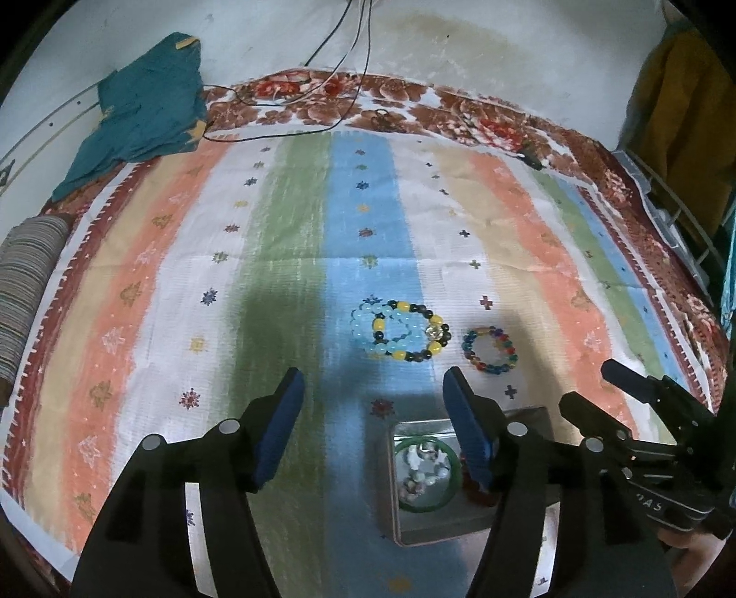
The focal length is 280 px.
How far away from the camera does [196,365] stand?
0.783 feet

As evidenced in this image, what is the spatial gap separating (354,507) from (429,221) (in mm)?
379

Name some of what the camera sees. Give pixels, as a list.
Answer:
- pale bead bracelet [421,474]
- teal cloth [143,111]
- striped bolster [25,285]
- mustard garment [681,106]
- multicolour bracelet [490,350]
- green bangle [453,488]

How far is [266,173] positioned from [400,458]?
1.533 ft

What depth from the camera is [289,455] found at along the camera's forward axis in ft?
0.688

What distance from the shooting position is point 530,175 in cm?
60.0

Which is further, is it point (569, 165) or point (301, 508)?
point (569, 165)

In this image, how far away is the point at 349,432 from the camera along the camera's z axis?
0.233 meters

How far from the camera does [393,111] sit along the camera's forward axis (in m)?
0.646

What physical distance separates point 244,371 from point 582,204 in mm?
851

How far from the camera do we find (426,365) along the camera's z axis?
0.927 ft

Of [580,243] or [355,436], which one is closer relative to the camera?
[355,436]

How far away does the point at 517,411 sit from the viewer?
20.7 centimetres

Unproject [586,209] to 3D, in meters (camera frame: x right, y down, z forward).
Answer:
(0.587, -0.257, 0.583)

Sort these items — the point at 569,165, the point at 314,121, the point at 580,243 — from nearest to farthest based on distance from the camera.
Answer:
the point at 580,243 < the point at 314,121 < the point at 569,165

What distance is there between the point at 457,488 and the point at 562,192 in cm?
74.7

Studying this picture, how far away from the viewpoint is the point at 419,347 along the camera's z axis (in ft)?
0.959

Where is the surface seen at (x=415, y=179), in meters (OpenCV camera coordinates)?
(0.076, -0.226, 0.475)
